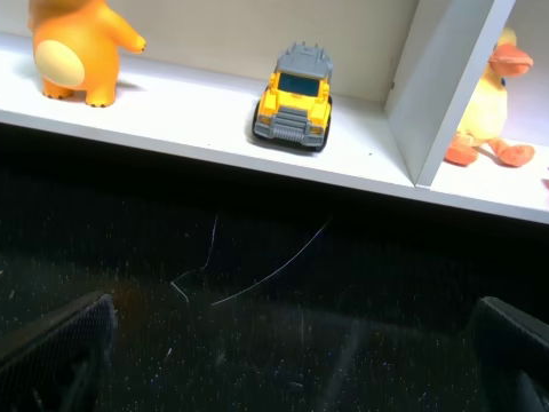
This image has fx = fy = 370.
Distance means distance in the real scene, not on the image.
Q: Work out how far point (356, 153) is from point (478, 29).
A: 125 millimeters
Q: Tell me how far into the scene point (129, 337) sits, measured from the camera.
A: 253 millimeters
Q: How far away does point (356, 153) sit from the point where this was shot?
A: 326 millimeters
Q: Determine whether point (531, 28) is positioned at a distance of less than 600 millimeters from the camera. Yes or no?
A: yes
Q: depth of point (478, 29)
A: 245 millimeters
Q: Quick one: depth of point (348, 32)?
A: 412 millimeters
